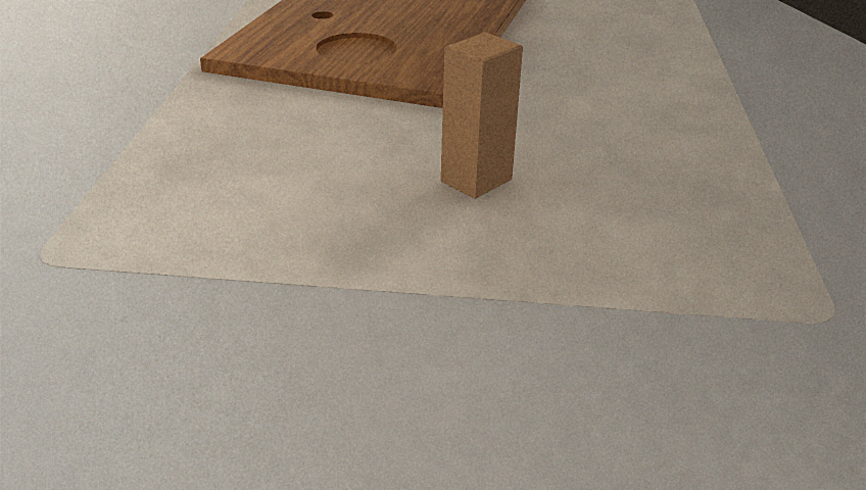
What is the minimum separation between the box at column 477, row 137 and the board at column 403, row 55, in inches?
2.5
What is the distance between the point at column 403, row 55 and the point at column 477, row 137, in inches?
6.3
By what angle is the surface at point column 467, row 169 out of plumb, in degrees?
0
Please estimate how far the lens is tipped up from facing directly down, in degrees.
56
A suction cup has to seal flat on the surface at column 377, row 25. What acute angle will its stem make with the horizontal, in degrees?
90
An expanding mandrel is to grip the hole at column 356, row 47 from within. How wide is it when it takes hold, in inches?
2.0
